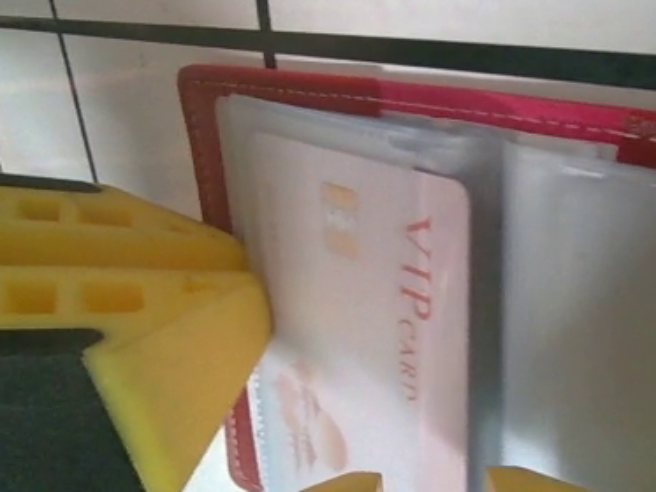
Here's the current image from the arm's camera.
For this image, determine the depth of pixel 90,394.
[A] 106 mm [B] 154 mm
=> A
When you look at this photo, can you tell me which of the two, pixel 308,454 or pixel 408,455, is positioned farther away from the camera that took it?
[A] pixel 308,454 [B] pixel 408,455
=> A
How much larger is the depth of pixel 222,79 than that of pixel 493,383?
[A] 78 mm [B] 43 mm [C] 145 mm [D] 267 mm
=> B
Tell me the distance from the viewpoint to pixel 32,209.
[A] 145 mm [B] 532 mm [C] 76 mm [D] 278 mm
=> A
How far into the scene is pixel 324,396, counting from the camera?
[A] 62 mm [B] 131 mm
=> B
